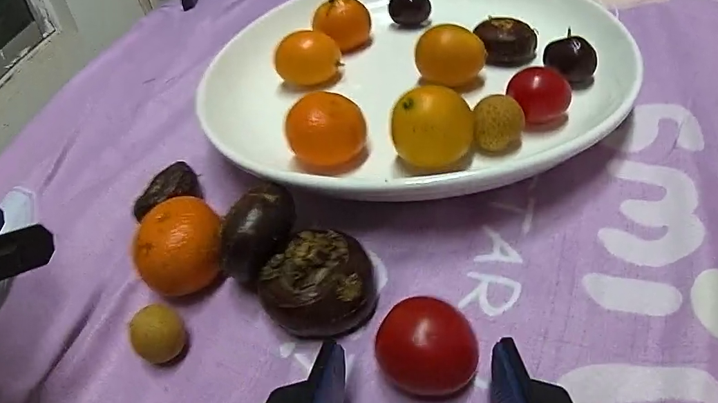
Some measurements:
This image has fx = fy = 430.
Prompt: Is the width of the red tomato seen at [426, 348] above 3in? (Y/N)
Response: N

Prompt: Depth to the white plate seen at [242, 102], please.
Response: The camera is 0.231m from the white plate seen at [242, 102].

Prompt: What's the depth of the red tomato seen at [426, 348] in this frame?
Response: Approximately 0.120m.

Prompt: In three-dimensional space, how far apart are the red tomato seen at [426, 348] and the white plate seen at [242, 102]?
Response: Roughly 0.193m in a straight line.

